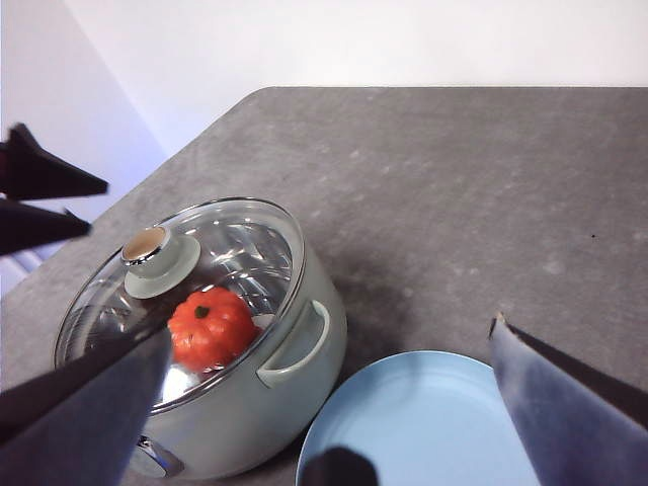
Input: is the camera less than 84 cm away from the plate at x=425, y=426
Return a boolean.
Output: True
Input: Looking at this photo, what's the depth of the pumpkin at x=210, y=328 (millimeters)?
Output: 415 mm
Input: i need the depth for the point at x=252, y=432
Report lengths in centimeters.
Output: 36.1 cm
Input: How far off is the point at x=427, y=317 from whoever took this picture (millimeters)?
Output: 465 mm
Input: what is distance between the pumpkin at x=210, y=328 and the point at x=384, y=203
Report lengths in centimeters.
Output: 30.2 cm
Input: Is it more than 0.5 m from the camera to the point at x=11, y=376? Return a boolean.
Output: True
